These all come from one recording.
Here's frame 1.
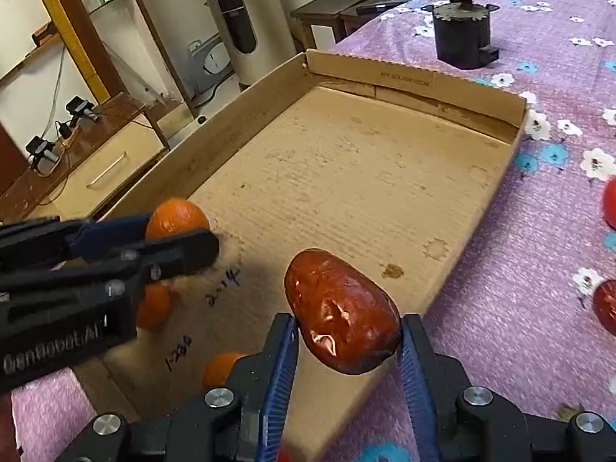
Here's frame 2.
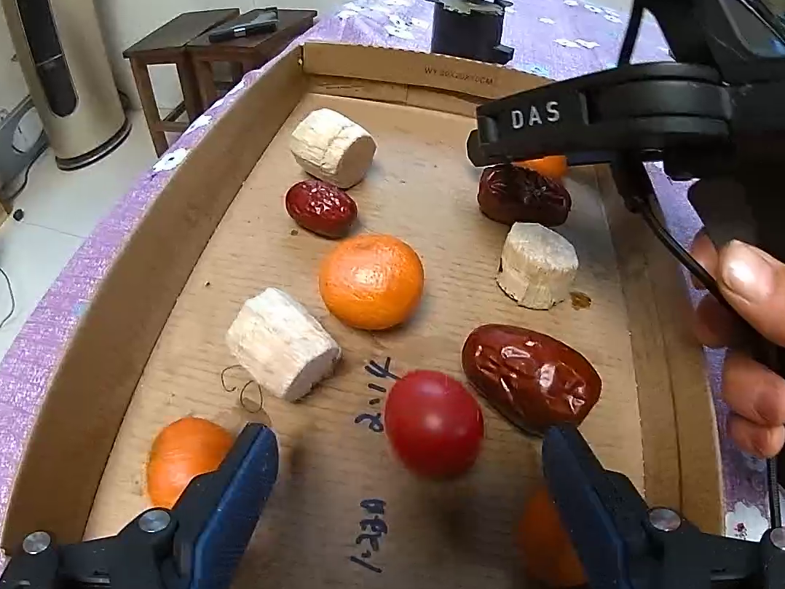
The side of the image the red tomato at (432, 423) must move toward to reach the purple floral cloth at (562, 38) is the right.
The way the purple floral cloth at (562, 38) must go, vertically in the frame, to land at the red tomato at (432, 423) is down.
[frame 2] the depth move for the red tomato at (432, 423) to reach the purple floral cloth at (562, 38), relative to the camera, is farther
